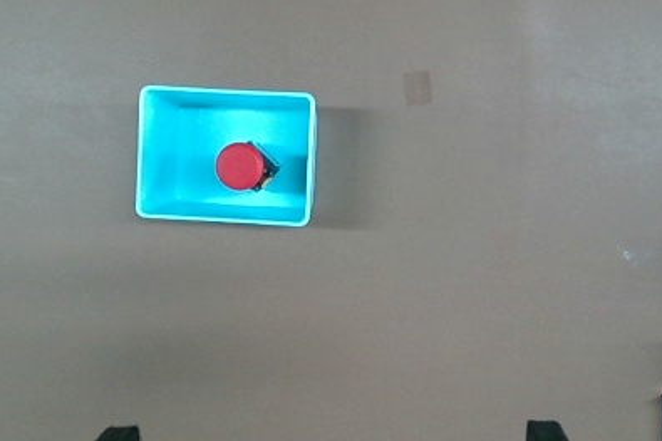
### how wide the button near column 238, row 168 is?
4.4 cm

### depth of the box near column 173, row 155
57.7 cm

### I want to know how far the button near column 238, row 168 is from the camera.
51.3 cm

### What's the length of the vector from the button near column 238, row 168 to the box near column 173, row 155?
9.7 cm

